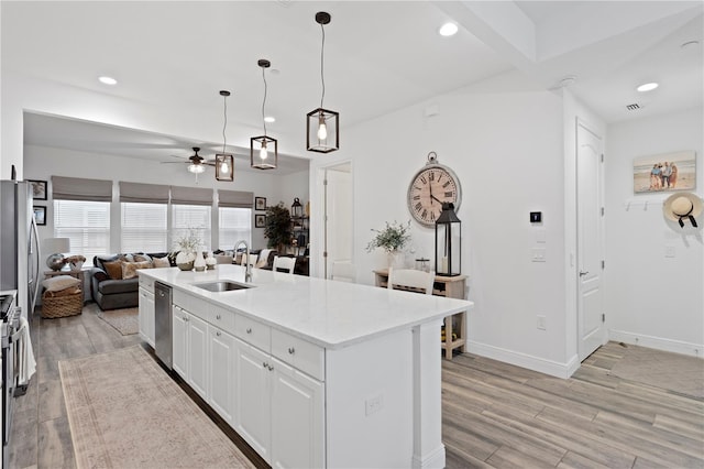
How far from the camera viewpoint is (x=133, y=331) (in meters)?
4.59

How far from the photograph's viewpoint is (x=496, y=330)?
3584 millimetres

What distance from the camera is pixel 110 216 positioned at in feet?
22.7

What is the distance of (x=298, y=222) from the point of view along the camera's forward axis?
855 cm

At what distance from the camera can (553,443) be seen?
2172 millimetres

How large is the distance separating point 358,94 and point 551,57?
196 cm

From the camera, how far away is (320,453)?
149cm

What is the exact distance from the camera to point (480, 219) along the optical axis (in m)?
3.69

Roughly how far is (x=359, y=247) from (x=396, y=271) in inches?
77.0

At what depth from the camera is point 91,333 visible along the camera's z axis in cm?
460

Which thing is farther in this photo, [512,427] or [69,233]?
[69,233]

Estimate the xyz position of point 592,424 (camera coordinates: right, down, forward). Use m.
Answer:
(1.60, 1.27, 2.38)

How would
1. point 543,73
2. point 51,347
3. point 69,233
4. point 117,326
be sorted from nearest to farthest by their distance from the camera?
point 543,73, point 51,347, point 117,326, point 69,233

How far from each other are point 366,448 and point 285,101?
374 cm

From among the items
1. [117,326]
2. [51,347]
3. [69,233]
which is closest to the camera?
[51,347]

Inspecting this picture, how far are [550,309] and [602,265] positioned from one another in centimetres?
138

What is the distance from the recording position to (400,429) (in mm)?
1790

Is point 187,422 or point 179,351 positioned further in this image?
point 179,351

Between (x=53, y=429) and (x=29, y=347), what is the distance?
3.10ft

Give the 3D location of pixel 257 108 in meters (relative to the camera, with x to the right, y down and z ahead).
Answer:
(-1.17, -1.57, 4.45)

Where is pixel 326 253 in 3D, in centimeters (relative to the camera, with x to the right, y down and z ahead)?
(-41, 30, 562)

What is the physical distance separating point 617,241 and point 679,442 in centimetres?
252

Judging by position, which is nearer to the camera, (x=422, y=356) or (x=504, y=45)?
(x=422, y=356)
